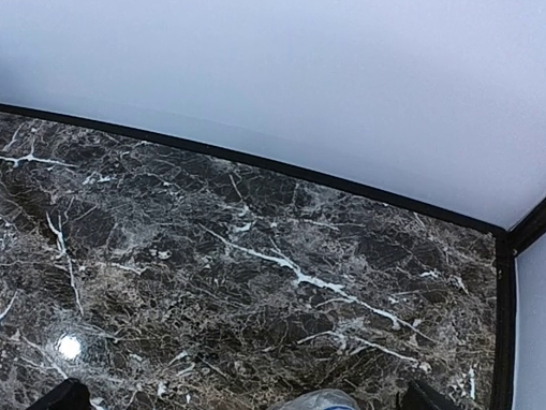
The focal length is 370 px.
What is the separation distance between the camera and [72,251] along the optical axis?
42.6 cm

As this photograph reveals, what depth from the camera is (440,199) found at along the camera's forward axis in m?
0.521

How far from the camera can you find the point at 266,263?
44.4 centimetres

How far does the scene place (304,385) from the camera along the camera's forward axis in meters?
0.365

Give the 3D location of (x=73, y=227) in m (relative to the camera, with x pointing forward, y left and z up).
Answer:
(0.447, 0.270, -0.028)

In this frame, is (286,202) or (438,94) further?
(286,202)

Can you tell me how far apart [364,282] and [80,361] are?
1.155ft

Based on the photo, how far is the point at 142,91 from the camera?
19.85 inches

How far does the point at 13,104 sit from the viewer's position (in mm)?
604

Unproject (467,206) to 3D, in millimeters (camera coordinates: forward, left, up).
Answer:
(517, -301, 0)

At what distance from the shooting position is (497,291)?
1.470 feet

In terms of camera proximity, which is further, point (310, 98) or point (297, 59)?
point (310, 98)

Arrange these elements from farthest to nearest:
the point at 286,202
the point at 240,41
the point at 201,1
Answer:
the point at 286,202
the point at 240,41
the point at 201,1

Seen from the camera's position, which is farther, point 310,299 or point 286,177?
point 286,177

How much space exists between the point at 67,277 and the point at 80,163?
0.190 metres

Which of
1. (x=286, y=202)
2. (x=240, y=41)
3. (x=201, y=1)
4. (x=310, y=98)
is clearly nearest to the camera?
(x=201, y=1)

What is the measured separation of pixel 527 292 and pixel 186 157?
0.565 meters

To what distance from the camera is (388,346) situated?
1.300 ft

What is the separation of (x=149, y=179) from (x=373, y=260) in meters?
0.326

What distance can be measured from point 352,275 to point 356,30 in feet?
0.939

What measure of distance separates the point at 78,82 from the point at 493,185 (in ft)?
2.148

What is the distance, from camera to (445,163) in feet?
1.527

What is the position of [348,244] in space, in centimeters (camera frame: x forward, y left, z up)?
(46.8, -9.8, -5.0)
